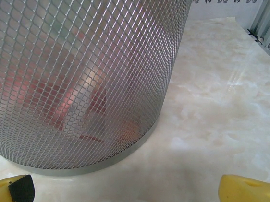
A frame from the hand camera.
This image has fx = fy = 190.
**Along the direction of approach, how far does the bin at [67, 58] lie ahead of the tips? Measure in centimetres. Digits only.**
2.0

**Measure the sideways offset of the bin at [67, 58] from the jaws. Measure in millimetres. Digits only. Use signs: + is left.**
27

